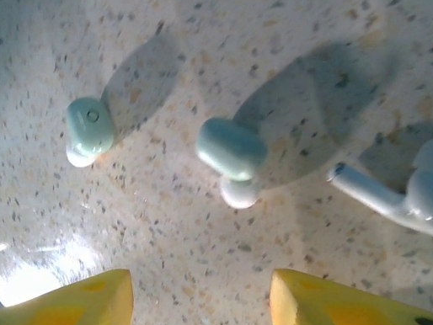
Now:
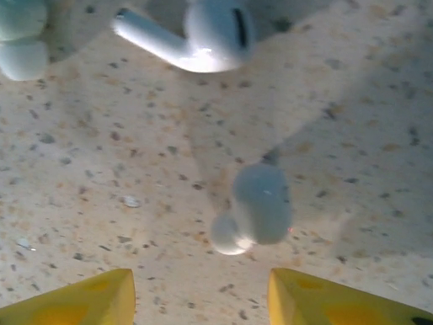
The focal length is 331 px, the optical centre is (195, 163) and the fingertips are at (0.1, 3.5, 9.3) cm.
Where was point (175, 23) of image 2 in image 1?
[390, 175]
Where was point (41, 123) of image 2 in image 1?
[242, 233]
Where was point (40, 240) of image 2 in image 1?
out of view
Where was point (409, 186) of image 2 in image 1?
out of view
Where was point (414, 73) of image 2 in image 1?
out of view
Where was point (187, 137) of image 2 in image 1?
[384, 276]
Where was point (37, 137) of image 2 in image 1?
[236, 244]
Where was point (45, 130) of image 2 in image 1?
[244, 240]
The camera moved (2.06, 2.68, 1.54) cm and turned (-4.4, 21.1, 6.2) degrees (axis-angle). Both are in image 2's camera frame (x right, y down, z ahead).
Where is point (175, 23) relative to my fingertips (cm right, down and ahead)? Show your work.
In image 1: (390, 175)
Lens distortion: small
Without the rotation = (390, 175) rotated by (4.4, -21.1, -6.2) degrees = (249, 137)
Shift in y = 137 - 23 = 114 px
Pixels from centre = 137 - 163 = -26 px
Depth = (focal length × move down - pixels from centre × move ahead) / shift = (331 × 2.68 - (-26) × 1.54) / 114 = (887.08 - (-40.04)) / 114 = 927.12 / 114 = 8.1 cm
Right of the camera = (x - centre x) × depth / focal length = (175 - 195) × 8.1 / 331 = -0.5 cm
Down from the camera = (y - centre y) × depth / focal length = (23 - 163) × 8.1 / 331 = -3.4 cm
Offset = (right, down, depth) - fingertips = (-0.5, -3.4, 8.1) - (0.1, 3.5, 9.3) = (-0.6, -6.9, -1.2) cm
Between the fingers? no
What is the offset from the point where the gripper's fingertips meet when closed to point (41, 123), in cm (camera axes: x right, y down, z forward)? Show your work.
In image 1: (242, 233)
Lens distortion: small
Without the rotation = (242, 233) rotated by (4.4, -21.1, -6.2) degrees = (125, 208)
Shift in y = 208 - 123 = 85 px
Pixels from centre = 208 - 163 = 45 px
Depth = (focal length × move down - pixels from centre × move ahead) / shift = (331 × 2.68 - 45 × 1.54) / 85 = (887.08 - 69.3) / 85 = 817.78 / 85 = 9.6 cm
Right of the camera = (x - centre x) × depth / focal length = (41 - 195) × 9.6 / 331 = -4.5 cm
Down from the camera = (y - centre y) × depth / focal length = (123 - 163) × 9.6 / 331 = -1.2 cm
Offset = (right, down, depth) - fingertips = (-4.5, -1.2, 9.6) - (0.1, 3.5, 9.3) = (-4.6, -4.7, 0.3) cm
Between the fingers? no
